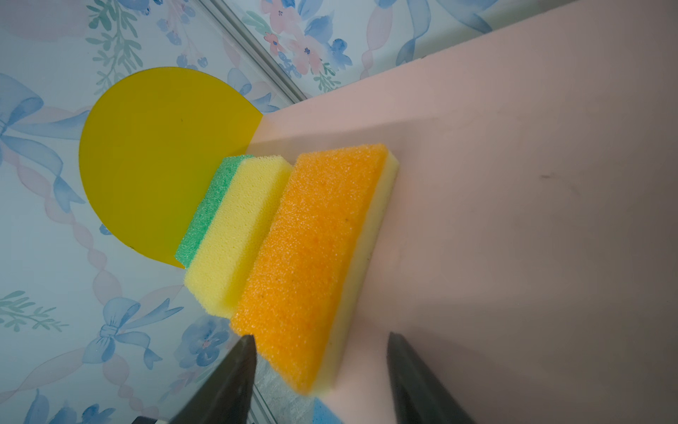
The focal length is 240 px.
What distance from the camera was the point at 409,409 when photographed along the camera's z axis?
7.6 centimetres

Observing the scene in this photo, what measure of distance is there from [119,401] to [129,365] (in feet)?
0.295

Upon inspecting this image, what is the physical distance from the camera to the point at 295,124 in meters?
0.241

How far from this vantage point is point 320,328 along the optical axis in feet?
0.347

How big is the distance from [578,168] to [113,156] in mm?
309

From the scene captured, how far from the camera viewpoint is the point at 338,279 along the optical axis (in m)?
0.110

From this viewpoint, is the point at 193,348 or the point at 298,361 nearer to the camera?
the point at 298,361

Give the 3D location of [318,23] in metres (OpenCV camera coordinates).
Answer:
(-0.005, -0.341, 0.457)

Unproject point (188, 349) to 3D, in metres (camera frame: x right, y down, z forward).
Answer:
(-0.354, 0.345, 0.634)

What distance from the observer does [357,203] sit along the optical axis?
12.0 centimetres

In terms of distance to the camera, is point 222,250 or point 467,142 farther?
point 222,250

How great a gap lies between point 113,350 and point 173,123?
558mm

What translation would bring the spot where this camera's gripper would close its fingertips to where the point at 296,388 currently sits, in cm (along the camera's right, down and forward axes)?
(-0.9, 2.0, 0.7)

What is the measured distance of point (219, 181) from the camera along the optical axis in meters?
0.255

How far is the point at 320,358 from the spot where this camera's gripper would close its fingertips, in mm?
14

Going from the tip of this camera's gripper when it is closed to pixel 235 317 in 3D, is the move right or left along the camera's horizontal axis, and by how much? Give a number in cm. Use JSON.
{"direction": "left", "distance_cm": 5.1}

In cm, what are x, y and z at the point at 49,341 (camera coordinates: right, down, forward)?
(-52.0, 23.2, 45.2)

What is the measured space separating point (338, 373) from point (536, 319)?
0.080 m

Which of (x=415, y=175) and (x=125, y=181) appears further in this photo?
(x=125, y=181)

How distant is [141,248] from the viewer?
0.769 feet

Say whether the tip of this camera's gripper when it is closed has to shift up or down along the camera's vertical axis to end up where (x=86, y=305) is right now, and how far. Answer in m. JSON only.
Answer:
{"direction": "down", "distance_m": 0.126}

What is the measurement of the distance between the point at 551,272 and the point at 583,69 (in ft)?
0.265

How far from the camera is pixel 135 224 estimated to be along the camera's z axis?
0.229m

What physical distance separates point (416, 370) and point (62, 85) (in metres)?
0.623

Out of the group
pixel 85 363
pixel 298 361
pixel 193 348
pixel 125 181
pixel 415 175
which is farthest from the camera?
pixel 193 348

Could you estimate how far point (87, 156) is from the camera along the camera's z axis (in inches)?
7.98

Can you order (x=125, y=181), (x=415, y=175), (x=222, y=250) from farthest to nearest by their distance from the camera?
(x=125, y=181)
(x=222, y=250)
(x=415, y=175)
